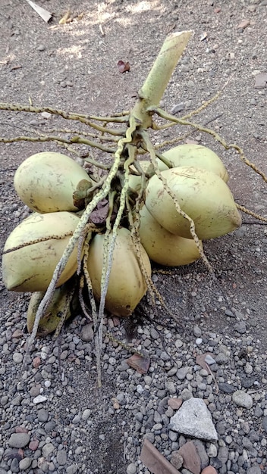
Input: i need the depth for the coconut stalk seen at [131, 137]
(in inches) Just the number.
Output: 60.9
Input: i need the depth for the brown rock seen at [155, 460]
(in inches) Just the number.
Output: 56.2
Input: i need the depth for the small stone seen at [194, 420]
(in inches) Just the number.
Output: 58.0
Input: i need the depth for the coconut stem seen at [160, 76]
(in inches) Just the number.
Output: 60.4
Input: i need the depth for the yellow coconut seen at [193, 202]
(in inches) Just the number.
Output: 58.6
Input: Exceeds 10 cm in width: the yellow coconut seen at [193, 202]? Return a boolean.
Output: True
